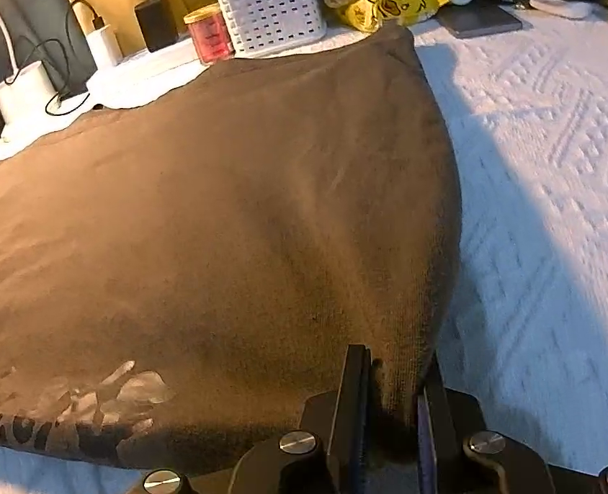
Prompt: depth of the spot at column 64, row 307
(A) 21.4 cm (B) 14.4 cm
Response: (A)

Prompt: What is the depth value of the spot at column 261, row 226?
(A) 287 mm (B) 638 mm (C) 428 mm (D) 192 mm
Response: (D)

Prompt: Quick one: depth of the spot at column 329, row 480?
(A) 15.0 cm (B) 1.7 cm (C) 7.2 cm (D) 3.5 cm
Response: (C)

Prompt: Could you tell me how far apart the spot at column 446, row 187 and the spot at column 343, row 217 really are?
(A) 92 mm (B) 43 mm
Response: (B)

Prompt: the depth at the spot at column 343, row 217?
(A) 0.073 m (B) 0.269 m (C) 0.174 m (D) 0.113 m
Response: (C)

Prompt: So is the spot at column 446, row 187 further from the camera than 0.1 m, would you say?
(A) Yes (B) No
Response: (A)

